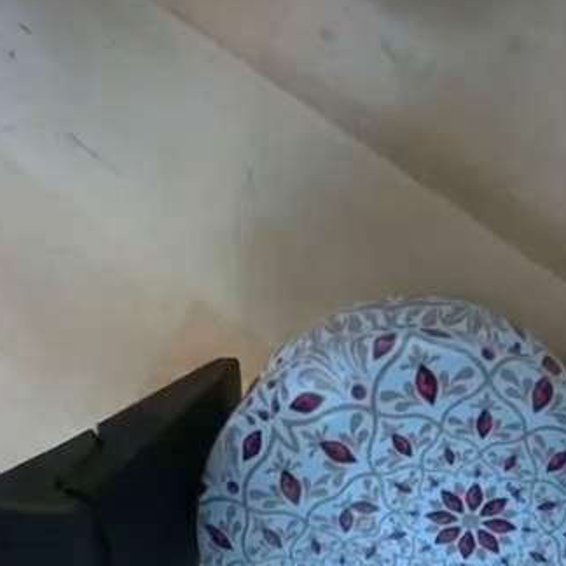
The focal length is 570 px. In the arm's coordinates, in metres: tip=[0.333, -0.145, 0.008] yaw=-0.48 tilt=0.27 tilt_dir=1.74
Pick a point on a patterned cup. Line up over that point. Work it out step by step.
Patterned cup: pixel (425, 488)
Where the gripper would land: (410, 384)
Offset right in the image ≈ 0.005 m
Offset up in the image ≈ -0.003 m
Image right, in the arm's axes = (cos(yaw), sin(yaw)) = (cos(-0.48), sin(-0.48)) = (0.887, -0.462)
Image up, in the arm's axes = (-sin(yaw), cos(yaw)) = (0.462, 0.887)
Move = offset right * image right + offset up * image up = 0.005 * (0.887, -0.462) + (-0.003) * (0.462, 0.887) = (0.003, -0.005) m
Target = tip + move = (0.333, -0.145) + (0.003, -0.005) = (0.336, -0.150) m
Length of the move = sqrt(0.003^2 + (-0.005)^2) = 0.006 m
Lined up before moving (within 0.02 m)? 0.006 < 0.02, so yes
